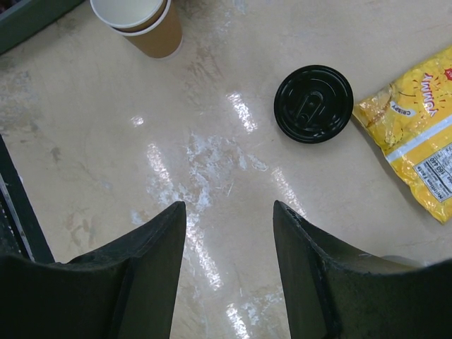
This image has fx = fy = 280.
(1) left or right: which way does the yellow snack packet go to reach the black lid?
Solution: left
(2) what sideways direction should the kraft cup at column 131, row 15 move in to be centred in the image horizontally?
Solution: right
(3) Is the black lid more than 5cm wide?
Solution: yes
(4) To be placed on the yellow snack packet, does the kraft cup have to go down or up in the frame?
Solution: down
